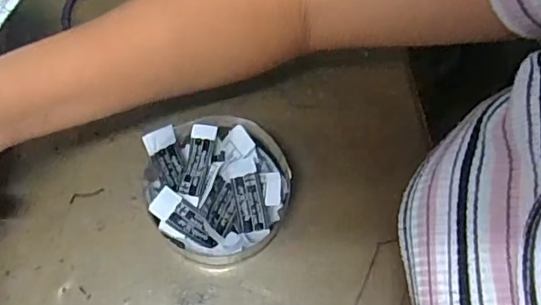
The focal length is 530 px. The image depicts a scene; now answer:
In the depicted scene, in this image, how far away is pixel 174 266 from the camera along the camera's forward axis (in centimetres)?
36.9

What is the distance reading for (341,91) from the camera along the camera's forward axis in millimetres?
427

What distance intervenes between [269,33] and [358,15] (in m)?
0.054

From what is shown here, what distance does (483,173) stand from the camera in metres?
0.257

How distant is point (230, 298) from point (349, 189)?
119mm

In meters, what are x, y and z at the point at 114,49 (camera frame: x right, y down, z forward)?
(-0.090, -0.059, 0.302)

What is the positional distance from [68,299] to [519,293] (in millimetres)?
277

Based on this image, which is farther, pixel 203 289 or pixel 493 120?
pixel 203 289

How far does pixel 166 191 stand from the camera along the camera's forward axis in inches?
13.88

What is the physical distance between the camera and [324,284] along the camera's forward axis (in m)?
0.368

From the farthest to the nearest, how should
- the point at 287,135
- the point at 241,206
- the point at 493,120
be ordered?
the point at 287,135 > the point at 241,206 > the point at 493,120

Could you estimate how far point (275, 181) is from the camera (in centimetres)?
36.6

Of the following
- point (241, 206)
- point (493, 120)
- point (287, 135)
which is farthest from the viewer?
point (287, 135)

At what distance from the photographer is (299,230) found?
384 millimetres

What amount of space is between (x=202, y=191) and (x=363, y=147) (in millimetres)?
131

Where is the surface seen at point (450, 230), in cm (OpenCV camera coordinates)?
(8.7, 3.8, 26.5)

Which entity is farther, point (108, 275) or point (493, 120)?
point (108, 275)

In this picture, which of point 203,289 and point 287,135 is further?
point 287,135

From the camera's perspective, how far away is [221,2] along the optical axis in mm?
314

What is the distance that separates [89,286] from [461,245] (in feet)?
0.801

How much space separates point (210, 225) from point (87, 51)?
0.424 feet

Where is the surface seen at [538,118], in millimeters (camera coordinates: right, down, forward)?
(113, -14, 235)

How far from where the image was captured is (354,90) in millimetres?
427
